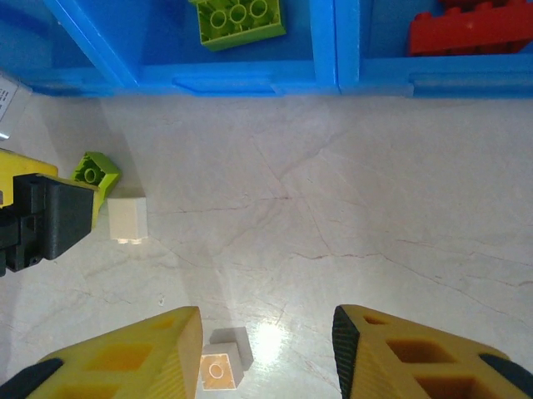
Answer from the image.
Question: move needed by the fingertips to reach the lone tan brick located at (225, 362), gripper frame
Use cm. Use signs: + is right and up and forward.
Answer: (-3.3, -16.7, 11.5)

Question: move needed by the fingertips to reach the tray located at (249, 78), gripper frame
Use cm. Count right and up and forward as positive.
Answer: (-1.1, 5.0, 15.5)

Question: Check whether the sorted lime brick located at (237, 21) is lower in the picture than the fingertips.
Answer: no

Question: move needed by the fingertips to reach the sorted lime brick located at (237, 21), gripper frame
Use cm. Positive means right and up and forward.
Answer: (-2.1, 8.6, 21.0)

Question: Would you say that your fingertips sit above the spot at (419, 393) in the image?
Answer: yes

